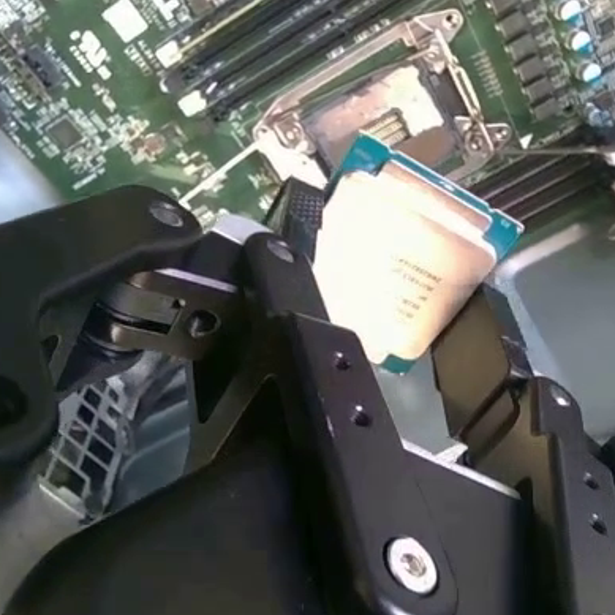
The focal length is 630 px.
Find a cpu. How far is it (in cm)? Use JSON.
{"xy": [410, 258], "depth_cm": 14.5}
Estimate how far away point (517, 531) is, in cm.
8.7
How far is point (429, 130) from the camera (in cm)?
28.0
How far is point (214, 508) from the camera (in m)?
0.067
